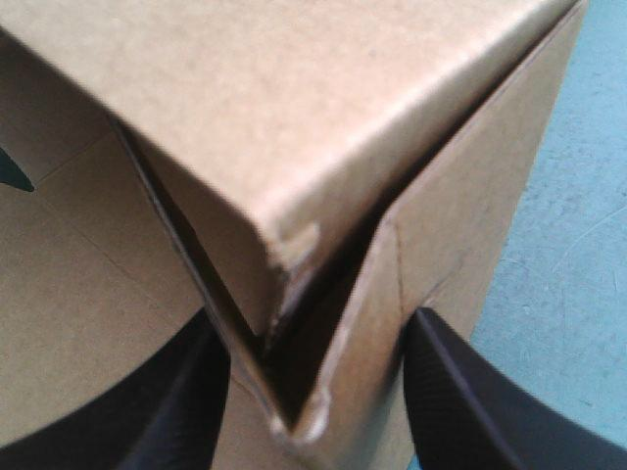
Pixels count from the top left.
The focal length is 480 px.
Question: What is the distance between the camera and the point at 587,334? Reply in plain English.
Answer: About 23.8 cm from the camera.

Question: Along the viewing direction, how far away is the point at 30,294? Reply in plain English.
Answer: Close to 29.1 cm.

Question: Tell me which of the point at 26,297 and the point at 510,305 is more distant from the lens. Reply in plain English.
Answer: The point at 26,297 is further away.

